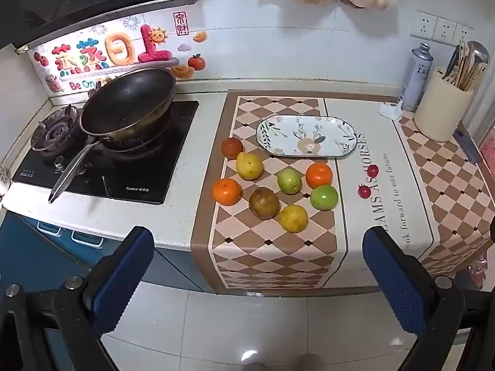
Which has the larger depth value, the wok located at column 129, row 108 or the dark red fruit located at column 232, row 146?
The wok
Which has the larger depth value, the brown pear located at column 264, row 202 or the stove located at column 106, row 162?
The stove
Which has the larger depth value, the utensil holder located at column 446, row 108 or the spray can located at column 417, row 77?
The spray can
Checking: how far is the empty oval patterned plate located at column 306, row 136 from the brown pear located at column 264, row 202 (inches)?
About 10.5 in
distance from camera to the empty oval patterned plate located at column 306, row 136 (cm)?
About 69.2 cm
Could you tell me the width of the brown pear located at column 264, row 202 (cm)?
About 5.9 cm
